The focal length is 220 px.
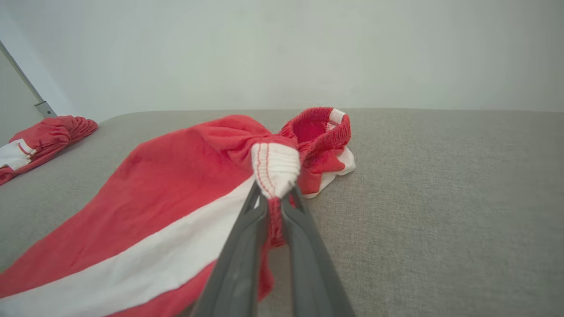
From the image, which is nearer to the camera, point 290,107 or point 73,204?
point 73,204

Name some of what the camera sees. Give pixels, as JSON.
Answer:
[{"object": "garment", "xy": [167, 207]}]

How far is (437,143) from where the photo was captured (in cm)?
24.6

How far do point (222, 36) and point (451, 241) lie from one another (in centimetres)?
61.9

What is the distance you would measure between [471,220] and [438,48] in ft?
1.330

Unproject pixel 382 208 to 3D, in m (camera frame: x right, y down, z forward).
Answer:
(0.086, 0.028, 0.185)

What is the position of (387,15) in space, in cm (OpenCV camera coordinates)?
(20.5, -31.1, 40.6)

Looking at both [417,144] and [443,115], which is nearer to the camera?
[417,144]

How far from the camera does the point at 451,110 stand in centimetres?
32.3

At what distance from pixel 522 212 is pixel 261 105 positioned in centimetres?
56.1

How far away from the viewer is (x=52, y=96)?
0.873 metres

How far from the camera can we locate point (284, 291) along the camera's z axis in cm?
15.0

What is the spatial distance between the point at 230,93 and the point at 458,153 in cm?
56.5

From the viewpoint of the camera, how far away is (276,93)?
57.5 cm

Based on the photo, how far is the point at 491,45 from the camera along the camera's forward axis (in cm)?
37.4

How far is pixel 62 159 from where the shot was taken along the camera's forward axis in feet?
1.257

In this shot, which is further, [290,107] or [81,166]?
[290,107]

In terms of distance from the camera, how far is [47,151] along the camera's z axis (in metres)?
0.386
